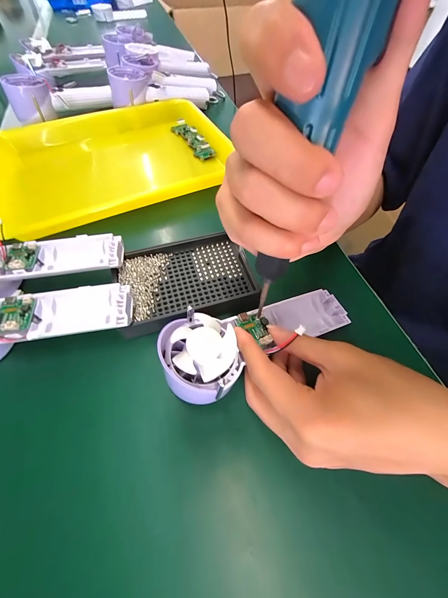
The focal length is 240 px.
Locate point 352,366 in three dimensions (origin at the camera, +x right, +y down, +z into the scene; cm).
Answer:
(8.0, 4.2, 14.8)

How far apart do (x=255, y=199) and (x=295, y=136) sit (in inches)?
1.11

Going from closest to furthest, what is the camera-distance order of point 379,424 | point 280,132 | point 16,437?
point 280,132, point 379,424, point 16,437

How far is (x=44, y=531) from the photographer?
1.152 ft

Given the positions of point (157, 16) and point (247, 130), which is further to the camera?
point (157, 16)

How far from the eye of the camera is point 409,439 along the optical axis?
12.7 cm

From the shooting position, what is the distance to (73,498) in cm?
38.7

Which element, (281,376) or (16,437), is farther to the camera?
(16,437)

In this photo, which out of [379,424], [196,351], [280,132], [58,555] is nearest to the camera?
[280,132]

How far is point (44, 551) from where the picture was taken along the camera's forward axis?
0.331 m

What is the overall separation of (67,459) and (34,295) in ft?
1.273

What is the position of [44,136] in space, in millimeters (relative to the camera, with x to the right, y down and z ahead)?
(-284, -258, 377)

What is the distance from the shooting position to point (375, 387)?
134 millimetres

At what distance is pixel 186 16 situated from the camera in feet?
2.909

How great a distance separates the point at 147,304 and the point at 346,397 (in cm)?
17.9

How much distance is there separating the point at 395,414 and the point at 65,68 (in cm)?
77.1

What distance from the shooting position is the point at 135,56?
447mm

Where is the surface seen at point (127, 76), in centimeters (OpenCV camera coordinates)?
(-17.1, -39.3, 41.9)

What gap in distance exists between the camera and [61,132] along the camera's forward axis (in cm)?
38.0

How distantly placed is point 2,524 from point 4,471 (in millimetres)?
78

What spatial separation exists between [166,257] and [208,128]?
275 mm

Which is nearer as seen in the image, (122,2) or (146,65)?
(146,65)

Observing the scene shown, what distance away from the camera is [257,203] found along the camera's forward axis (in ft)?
0.366
